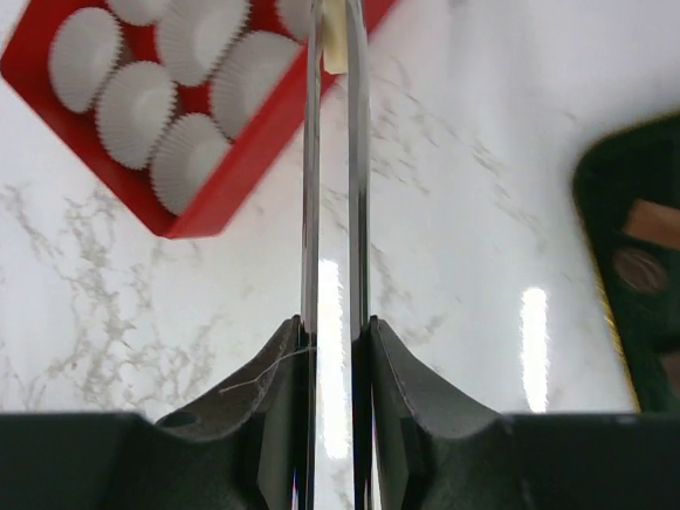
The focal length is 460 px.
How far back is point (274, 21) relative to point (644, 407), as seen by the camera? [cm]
The depth offset of point (274, 21) relative to point (644, 407) is 5 cm.
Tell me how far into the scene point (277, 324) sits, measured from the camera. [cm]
The distance from the camera to point (277, 324) is 36 cm.
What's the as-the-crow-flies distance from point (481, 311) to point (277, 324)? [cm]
Measured in 3D, the distance from point (481, 311) to point (277, 324) is 16 cm.
